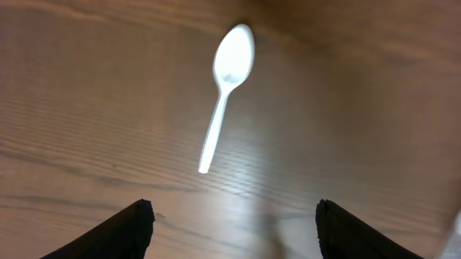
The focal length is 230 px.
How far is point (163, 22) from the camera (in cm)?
25.0
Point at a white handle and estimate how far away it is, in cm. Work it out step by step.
Pixel: (218, 114)
Edge pixels: (202, 173), (224, 92)
Apparent size = √((224 − 202)² + (173 − 92)²) = 84 px
Real size ≈ 10.1 cm
Depth = focal length × real size / apparent size = 230 × 10.1 / 84 = 27.7 cm
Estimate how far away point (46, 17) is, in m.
0.265
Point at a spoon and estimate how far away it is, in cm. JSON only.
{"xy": [234, 57], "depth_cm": 23.8}
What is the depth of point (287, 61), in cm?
24.4
